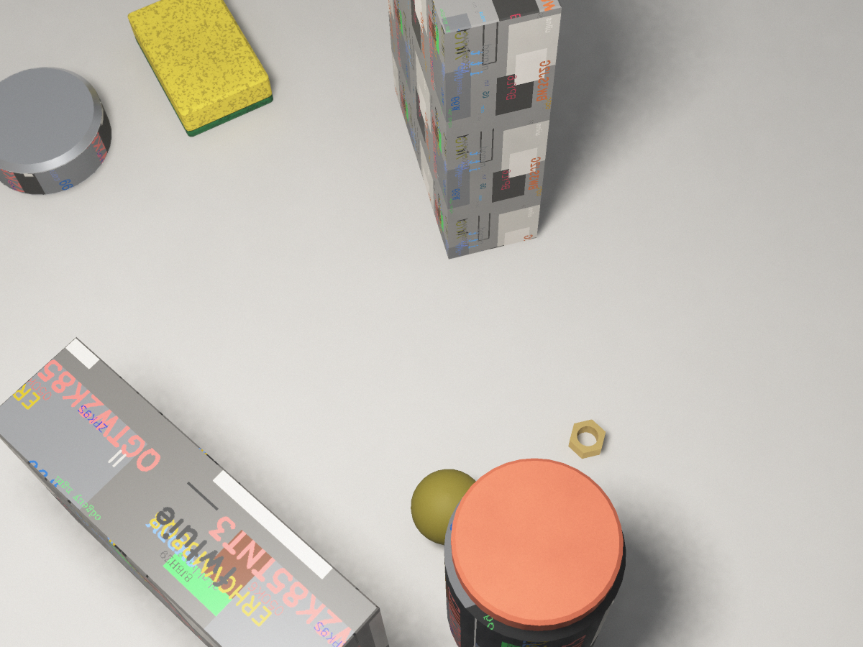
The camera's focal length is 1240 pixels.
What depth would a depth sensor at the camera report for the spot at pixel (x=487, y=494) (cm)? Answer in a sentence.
The estimated depth of the spot at pixel (x=487, y=494) from the camera is 58.2 cm.

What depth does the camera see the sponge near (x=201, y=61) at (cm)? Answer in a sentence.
The camera sees the sponge near (x=201, y=61) at a depth of 83.6 cm.

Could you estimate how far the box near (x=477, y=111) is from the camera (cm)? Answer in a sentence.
The box near (x=477, y=111) lies at roughly 65.9 cm from the camera.

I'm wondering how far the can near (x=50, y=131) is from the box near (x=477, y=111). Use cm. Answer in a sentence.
Between the box near (x=477, y=111) and the can near (x=50, y=131), the distance is 30.9 cm.

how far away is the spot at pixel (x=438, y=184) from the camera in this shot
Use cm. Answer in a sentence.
The estimated depth of the spot at pixel (x=438, y=184) from the camera is 75.4 cm.

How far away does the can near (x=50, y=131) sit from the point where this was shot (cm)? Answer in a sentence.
Looking through the camera, the can near (x=50, y=131) is about 80.5 cm away.

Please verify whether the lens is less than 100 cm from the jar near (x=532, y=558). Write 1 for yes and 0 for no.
1

